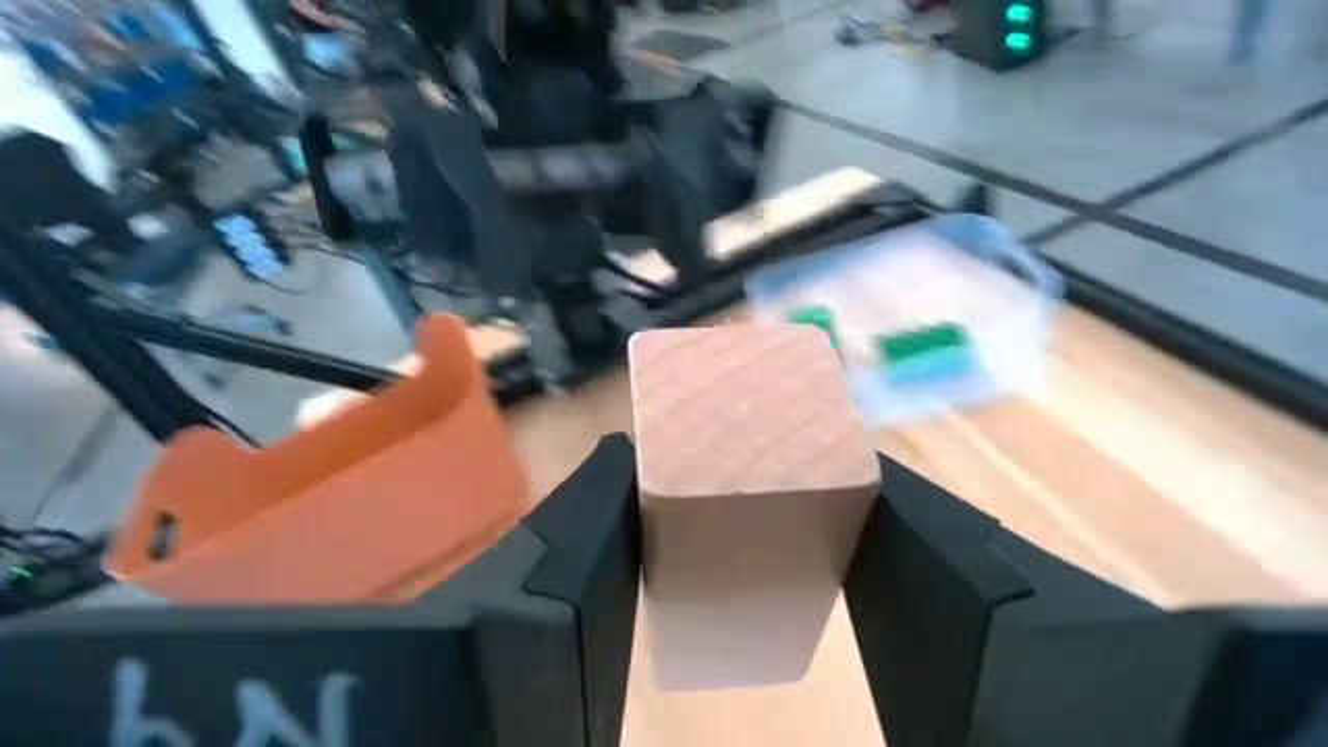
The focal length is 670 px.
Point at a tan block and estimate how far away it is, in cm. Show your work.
Position in the image: (758, 469)
Edges: (643, 512), (875, 496)
Size in the image = sqrt((875 - 643)^2 + (512 - 496)^2) = 233 px
Real size ≈ 2.9 cm
Depth = focal length * real size / size in the image = 670 * 2.9 / 233 = 8.3 cm
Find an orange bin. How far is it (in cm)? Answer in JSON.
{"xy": [339, 517], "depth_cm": 43.8}
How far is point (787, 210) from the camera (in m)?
0.79
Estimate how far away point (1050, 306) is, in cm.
44.3
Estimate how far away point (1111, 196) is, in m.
2.10
